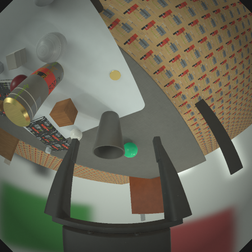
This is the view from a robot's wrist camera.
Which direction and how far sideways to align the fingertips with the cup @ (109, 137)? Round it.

Left 2 cm.

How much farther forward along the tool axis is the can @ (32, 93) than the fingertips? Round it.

3 cm.

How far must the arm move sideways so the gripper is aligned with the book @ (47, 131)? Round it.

Left 26 cm.

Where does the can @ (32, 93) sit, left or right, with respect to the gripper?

Left.

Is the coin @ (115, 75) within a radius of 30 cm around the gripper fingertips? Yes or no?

Yes.

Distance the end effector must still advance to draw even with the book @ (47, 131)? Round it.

13 cm.

